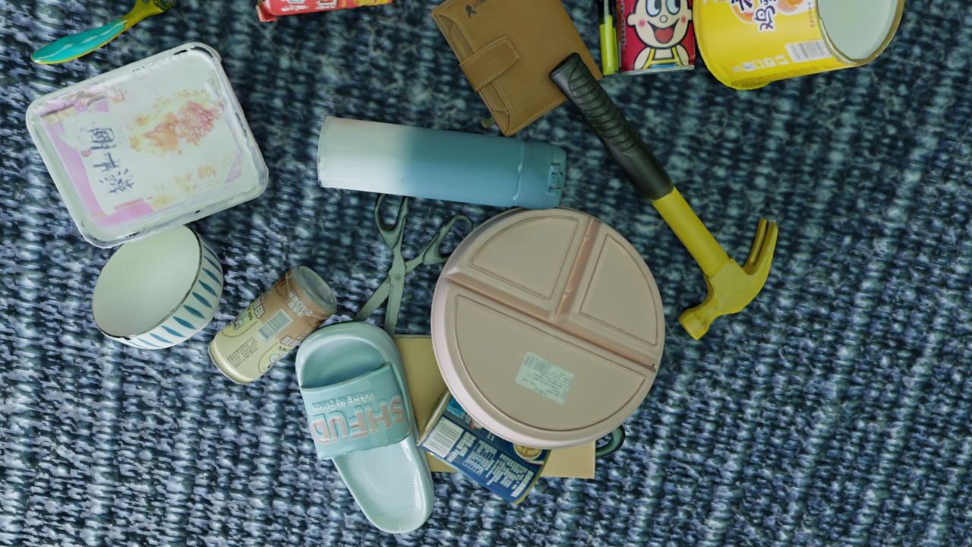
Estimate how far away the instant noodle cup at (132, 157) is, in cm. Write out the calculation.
Opposite edges: (53, 180), (242, 110)
Real span ≈ 17.9 cm
Span in the image = √((242 - 53)² + (180 - 110)²) = 202 px
Focal length ≈ 700 px
Depth = focal length × real span / span in the image = 700 × 17.9 / 202 = 62.0 cm
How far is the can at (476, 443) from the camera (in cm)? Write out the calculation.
Opposite edges: (430, 418), (537, 480)
Real span ≈ 11.7 cm
Span in the image = √((537 - 430)² + (480 - 418)²) = 124 px
Depth = focal length × real span / span in the image = 700 × 11.7 / 124 = 66.0 cm
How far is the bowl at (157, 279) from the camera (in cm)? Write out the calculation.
Opposite edges: (94, 289), (223, 288)
Real span ≈ 11.7 cm
Span in the image = √((223 - 94)² + (289 - 288)²) = 129 px
Depth = focal length × real span / span in the image = 700 × 11.7 / 129 = 63.5 cm
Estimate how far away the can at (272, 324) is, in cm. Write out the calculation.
Opposite edges: (221, 372), (324, 281)
Real span ≈ 13.0 cm
Span in the image = √((324 - 221)² + (372 - 281)²) = 137 px
Depth = focal length × real span / span in the image = 700 × 13.0 / 137 = 66.4 cm
